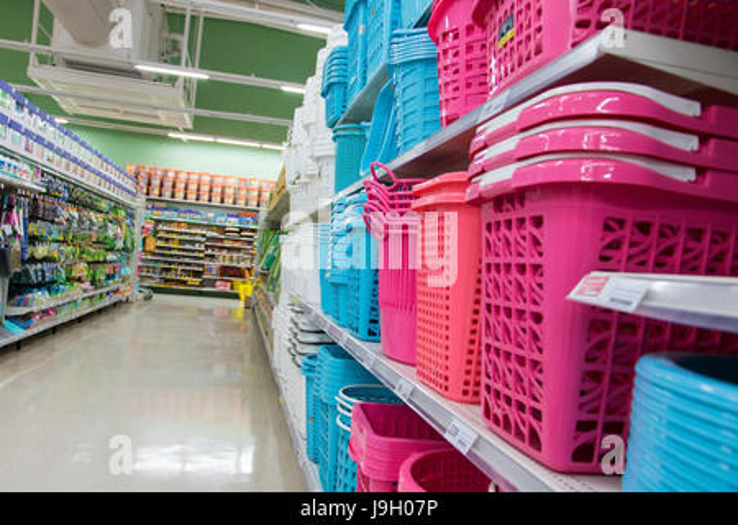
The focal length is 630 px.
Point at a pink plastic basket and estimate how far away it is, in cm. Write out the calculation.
Position in the image: (448, 289)
Edge pixels: (446, 174), (453, 399)
Size in the image = sqrt((453 - 446)**2 + (399 - 174)**2) = 225 px
Actual size ~ 29.4 cm
Distance = focal length * actual size / size in the image = 630 * 29.4 / 225 = 82.3 cm
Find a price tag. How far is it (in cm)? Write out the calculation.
Position in the image: (614, 291)
Edge pixels: (578, 289), (645, 294)
Size in the image = sqrt((645 - 578)**2 + (294 - 289)**2) = 67 px
Actual size ~ 5.6 cm
Distance = focal length * actual size / size in the image = 630 * 5.6 / 67 = 52.7 cm
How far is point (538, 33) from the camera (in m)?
0.696
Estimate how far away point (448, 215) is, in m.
0.831
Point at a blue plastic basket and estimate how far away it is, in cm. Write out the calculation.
Position in the image: (328, 391)
Edge pixels: (323, 489), (340, 348)
Size in the image = sqrt((340 - 323)**2 + (489 - 348)**2) = 142 px
Actual size ~ 30.8 cm
Distance = focal length * actual size / size in the image = 630 * 30.8 / 142 = 136.6 cm
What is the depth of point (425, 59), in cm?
105.0
